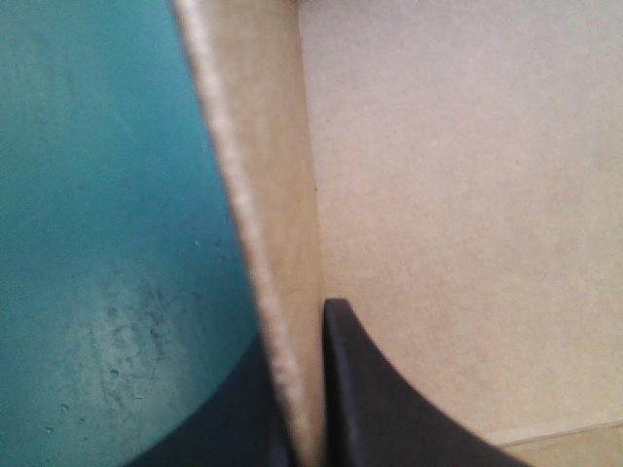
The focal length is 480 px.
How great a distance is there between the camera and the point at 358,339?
3.73 inches

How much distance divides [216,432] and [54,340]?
0.203m

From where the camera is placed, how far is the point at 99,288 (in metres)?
0.233

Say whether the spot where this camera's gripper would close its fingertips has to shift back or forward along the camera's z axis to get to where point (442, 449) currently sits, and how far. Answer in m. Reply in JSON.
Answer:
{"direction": "back", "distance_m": 0.059}

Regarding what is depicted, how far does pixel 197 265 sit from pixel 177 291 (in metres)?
0.016

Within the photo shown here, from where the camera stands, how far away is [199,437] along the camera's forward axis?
0.065 m

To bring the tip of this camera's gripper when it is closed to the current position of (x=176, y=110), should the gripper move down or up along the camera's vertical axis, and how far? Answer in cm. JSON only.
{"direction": "up", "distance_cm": 8.0}

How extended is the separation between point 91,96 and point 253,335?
0.460ft

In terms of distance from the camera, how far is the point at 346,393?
0.077 m

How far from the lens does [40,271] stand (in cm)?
23.5

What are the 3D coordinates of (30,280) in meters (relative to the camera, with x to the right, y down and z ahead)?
(-0.134, 0.034, 0.235)

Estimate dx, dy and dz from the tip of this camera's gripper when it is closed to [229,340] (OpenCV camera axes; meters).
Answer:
(-0.039, 0.031, 0.110)

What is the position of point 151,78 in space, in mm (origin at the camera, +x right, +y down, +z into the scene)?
(-76, -64, 235)

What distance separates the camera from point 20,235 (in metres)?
0.236

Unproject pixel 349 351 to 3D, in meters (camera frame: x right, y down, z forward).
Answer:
(0.008, 0.027, 0.090)

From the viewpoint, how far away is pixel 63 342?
234mm

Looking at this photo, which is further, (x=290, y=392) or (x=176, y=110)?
(x=176, y=110)

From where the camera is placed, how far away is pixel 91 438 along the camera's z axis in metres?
0.232

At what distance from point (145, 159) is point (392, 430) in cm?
19.8

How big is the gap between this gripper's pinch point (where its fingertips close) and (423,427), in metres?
0.055

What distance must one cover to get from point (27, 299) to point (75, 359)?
0.037 m

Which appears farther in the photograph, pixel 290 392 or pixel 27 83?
pixel 27 83

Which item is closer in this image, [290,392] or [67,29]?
[290,392]

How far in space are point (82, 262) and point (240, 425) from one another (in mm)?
193

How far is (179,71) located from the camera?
235mm
